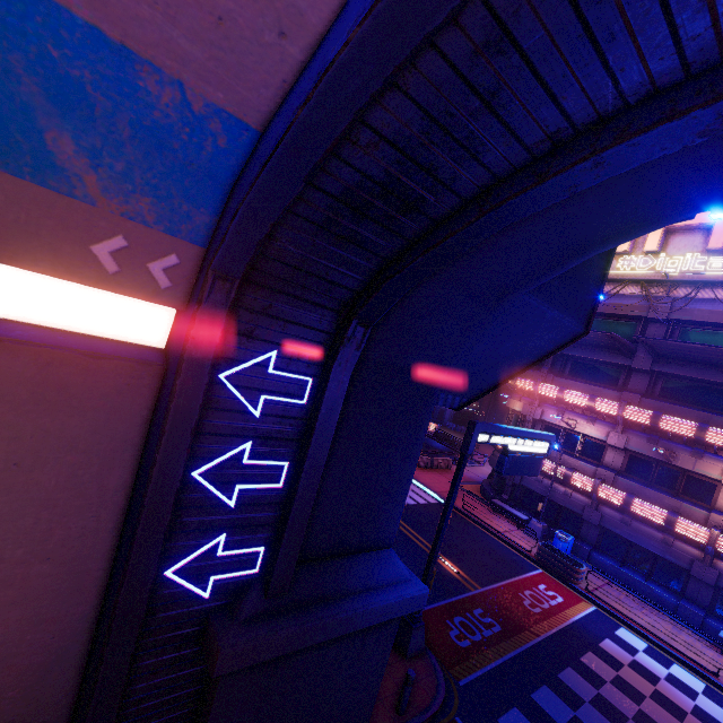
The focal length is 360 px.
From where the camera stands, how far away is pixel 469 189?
3.92 metres

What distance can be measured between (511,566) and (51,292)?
21266 mm

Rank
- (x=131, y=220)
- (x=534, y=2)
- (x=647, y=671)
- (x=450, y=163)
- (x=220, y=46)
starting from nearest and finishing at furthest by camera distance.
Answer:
(x=534, y=2) → (x=220, y=46) → (x=450, y=163) → (x=131, y=220) → (x=647, y=671)

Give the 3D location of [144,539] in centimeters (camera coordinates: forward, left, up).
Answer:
(454, 273, -223)

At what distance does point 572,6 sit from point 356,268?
3194 millimetres

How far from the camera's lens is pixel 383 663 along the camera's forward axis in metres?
7.75

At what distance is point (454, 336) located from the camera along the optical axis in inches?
272

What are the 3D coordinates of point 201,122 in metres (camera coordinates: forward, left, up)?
(3.33, 1.47, 2.20)

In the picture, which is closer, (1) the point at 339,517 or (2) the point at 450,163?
(2) the point at 450,163

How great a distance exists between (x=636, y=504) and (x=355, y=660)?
19051 millimetres

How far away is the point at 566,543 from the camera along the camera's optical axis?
20.8 meters

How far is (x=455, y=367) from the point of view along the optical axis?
34.3 ft

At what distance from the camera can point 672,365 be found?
19812 millimetres

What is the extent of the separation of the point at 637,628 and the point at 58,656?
68.5ft

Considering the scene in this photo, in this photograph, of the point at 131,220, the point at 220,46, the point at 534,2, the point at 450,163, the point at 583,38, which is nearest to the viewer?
the point at 534,2

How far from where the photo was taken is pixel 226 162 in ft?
12.2

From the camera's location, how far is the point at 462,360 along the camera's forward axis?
1019 centimetres

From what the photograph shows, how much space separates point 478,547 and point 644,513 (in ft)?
28.8

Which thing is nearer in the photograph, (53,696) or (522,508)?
(53,696)

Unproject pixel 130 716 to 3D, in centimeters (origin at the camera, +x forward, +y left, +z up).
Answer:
(513, 328, -504)

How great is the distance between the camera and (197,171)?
3.77 meters

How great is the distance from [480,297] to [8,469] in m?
6.99
